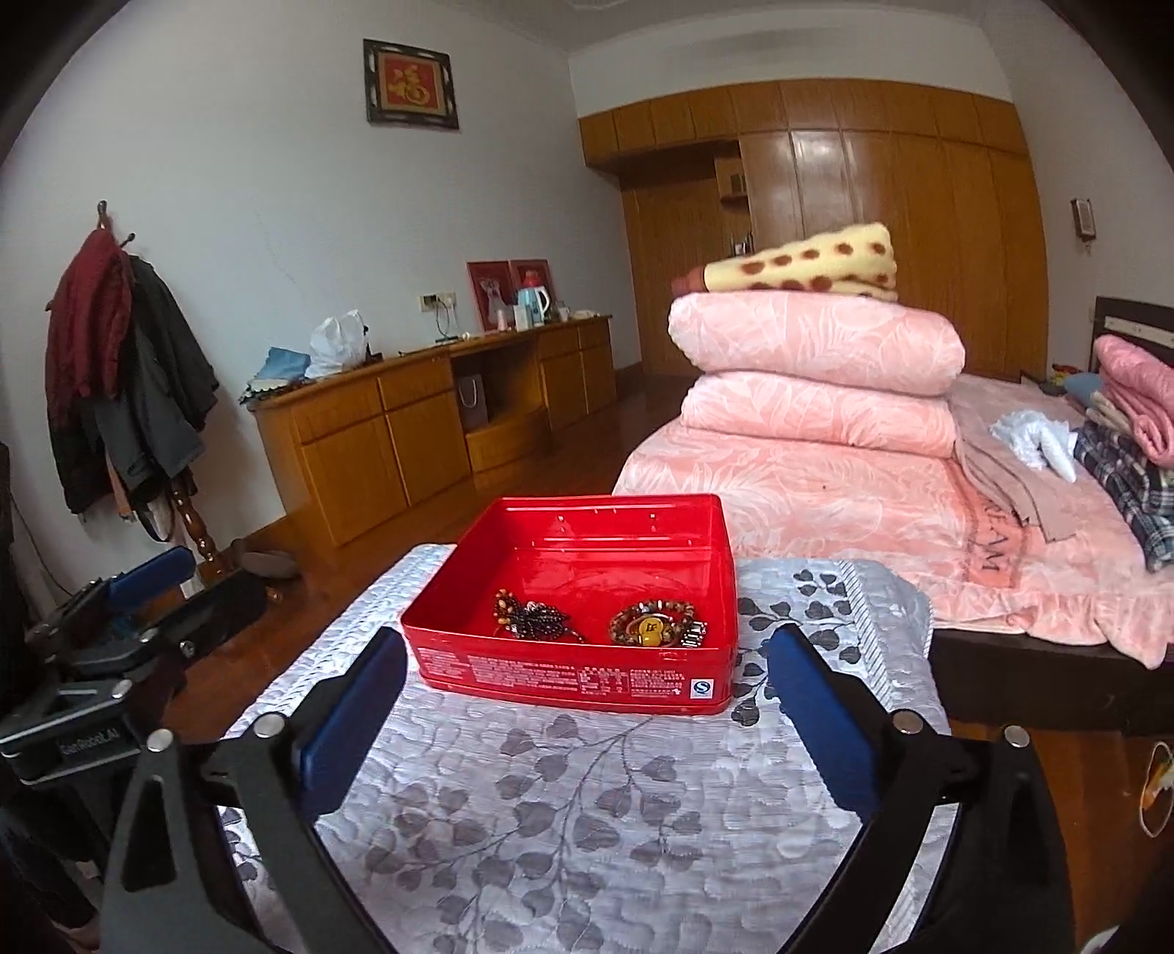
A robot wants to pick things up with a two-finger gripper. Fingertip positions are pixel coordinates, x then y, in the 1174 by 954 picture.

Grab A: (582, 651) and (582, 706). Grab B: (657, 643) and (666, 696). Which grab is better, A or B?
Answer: A

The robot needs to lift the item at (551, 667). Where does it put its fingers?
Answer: [[707, 589], [748, 586]]

